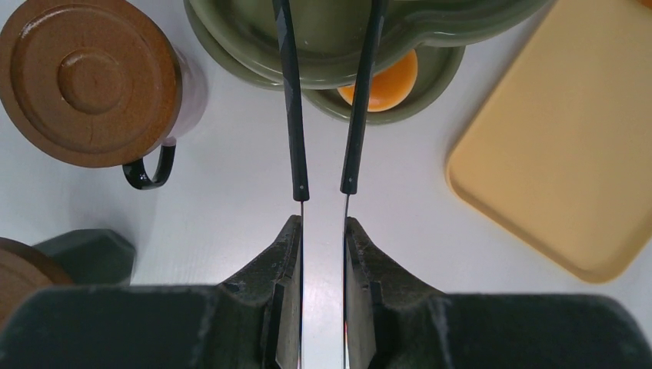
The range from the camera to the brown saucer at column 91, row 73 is 20.5 cm.
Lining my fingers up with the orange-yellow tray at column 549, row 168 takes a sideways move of 22.0 cm right.
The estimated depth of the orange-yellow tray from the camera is 32.5 cm.
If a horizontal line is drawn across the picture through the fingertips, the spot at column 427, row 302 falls below it.
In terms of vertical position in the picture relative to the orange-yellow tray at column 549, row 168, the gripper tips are further down.
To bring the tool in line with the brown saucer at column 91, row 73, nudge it left.
